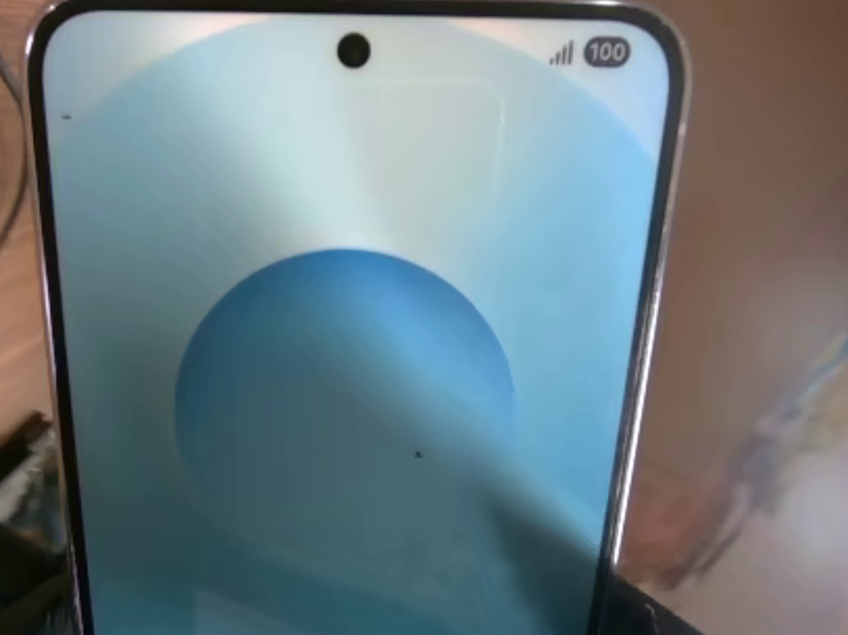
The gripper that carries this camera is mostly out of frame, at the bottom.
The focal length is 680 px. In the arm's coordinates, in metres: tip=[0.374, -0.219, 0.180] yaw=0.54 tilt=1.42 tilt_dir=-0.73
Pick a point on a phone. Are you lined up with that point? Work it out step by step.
Phone: pixel (353, 178)
Where the gripper would land if it went straight down: (336, 607)
Gap right in the image: about 0.051 m
Gap up in the image: about 0.017 m
Image right, in the arm's axes = (cos(yaw), sin(yaw)) = (cos(0.54), sin(0.54)) = (0.858, 0.514)
Image up, in the arm's axes = (-sin(yaw), cos(yaw)) = (-0.514, 0.858)
Move = gap right * image right + gap up * image up = 0.051 * (0.858, 0.514) + 0.017 * (-0.514, 0.858) = (0.035, 0.041) m
Target = tip + move = (0.374, -0.219) + (0.035, 0.041) = (0.409, -0.178) m
Distance to move = sqrt(0.035^2 + 0.041^2) = 0.054 m
Lined up (within 0.02 m)? 0.054 >= 0.02, so no
